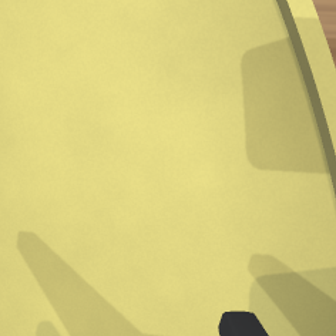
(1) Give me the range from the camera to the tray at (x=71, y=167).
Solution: Around 15.4 cm
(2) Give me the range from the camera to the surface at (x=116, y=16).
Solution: Around 14.4 cm
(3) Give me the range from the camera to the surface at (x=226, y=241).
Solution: Around 14.9 cm
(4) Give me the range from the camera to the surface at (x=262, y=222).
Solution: Around 14.6 cm
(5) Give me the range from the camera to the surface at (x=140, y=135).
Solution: Around 14.9 cm
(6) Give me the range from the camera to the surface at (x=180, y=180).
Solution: Around 14.9 cm
